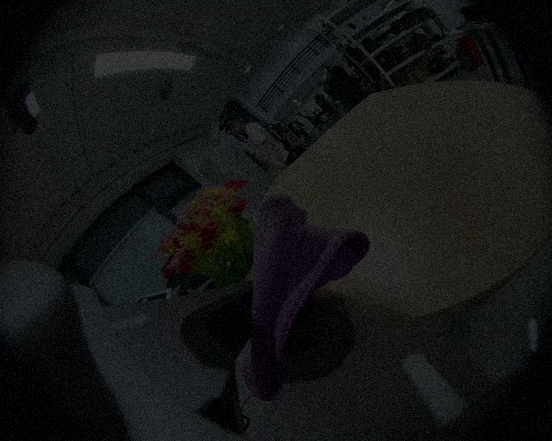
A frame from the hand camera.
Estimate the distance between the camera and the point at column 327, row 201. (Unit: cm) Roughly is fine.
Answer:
29 centimeters
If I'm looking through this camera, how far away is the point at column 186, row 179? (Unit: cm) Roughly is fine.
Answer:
253 centimeters
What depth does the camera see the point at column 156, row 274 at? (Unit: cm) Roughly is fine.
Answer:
155 centimeters
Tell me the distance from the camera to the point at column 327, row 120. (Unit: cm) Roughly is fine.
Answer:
400 centimeters
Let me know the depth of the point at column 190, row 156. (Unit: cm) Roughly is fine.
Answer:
235 centimeters
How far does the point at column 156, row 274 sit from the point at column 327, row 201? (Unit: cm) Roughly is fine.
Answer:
249 centimeters
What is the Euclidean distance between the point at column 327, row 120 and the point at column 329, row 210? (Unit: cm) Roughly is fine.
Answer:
559 centimeters
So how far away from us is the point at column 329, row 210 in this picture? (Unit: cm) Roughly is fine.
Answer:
26 centimeters
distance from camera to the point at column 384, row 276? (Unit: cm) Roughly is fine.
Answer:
11 centimeters
